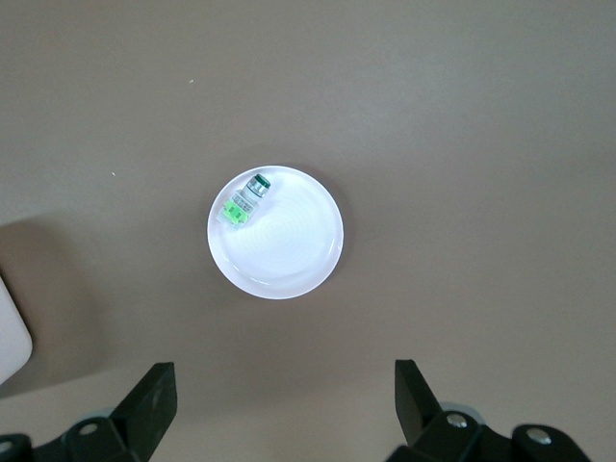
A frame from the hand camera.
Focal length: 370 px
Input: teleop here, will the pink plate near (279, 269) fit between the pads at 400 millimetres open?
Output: Yes.
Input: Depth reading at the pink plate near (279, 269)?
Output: 526 millimetres.
